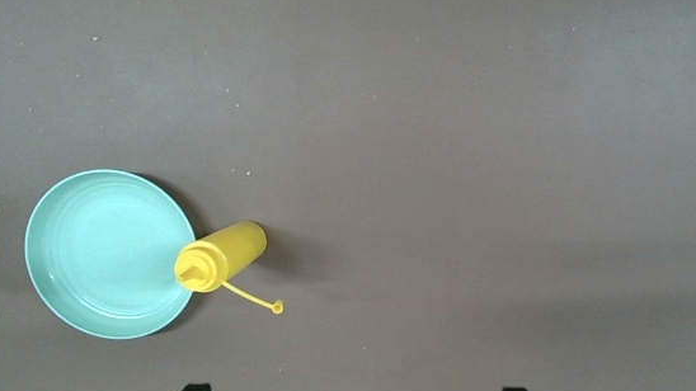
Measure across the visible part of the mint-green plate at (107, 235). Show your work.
Real size ≈ 19.6 cm
Edges: (103, 336), (114, 170)
Size in the image = √((114 − 103)² + (336 − 170)²) = 166 px
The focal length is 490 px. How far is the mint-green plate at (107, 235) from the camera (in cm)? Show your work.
Depth = focal length × real size ÷ size in the image = 490 × 19.6 ÷ 166 = 57.9 cm
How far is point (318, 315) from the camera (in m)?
0.589
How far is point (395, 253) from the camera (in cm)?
57.6
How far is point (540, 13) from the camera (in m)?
0.535
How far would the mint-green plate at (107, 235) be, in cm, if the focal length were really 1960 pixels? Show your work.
Depth = focal length × real size ÷ size in the image = 1960 × 19.6 ÷ 166 = 231.4 cm
